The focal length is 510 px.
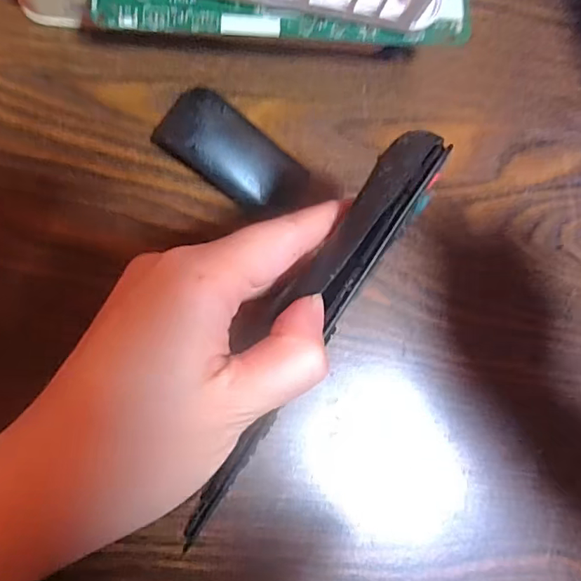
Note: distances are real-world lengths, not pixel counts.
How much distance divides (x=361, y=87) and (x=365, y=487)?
192 millimetres

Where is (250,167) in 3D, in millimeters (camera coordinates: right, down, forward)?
(-19, -56, 231)

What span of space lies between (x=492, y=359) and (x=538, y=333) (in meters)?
0.027

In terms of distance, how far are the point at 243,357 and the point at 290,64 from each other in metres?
0.170

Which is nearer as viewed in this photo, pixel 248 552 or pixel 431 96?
pixel 248 552

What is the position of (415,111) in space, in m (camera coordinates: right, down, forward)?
(0.062, -0.089, 0.259)

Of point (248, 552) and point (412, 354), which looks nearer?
point (248, 552)

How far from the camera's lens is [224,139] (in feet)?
0.738

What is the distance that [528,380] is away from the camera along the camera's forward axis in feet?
0.839

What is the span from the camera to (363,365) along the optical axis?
0.243 m

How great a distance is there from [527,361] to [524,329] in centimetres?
1.6

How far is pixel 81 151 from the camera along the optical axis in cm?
22.6

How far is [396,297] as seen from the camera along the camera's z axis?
0.247 meters

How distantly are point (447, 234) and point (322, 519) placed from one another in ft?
0.485

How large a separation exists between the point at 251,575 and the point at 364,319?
12.6 centimetres

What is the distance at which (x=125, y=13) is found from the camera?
0.683ft

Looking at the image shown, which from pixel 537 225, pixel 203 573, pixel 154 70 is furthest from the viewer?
pixel 537 225

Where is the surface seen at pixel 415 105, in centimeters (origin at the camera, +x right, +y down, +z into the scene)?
(6.2, -9.2, 25.9)

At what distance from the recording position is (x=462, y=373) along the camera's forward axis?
250 mm

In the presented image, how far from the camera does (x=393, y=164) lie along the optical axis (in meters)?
0.163

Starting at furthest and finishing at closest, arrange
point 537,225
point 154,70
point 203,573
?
1. point 537,225
2. point 154,70
3. point 203,573

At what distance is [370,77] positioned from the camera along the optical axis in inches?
10.13
